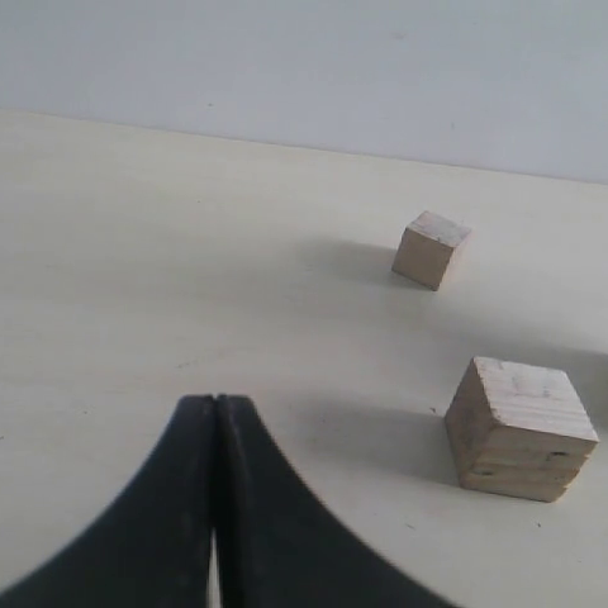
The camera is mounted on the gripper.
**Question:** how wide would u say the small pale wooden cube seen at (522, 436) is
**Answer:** 7.7cm.

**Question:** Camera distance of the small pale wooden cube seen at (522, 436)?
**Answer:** 30.4cm.

